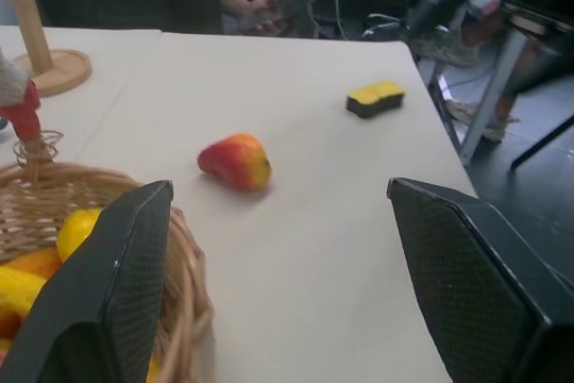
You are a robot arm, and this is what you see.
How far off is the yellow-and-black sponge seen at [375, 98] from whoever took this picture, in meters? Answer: Maybe 0.516 m.
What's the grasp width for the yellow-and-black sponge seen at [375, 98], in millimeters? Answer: It's about 39 mm across.
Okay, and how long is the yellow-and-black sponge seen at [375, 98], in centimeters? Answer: Around 7.8 cm long.
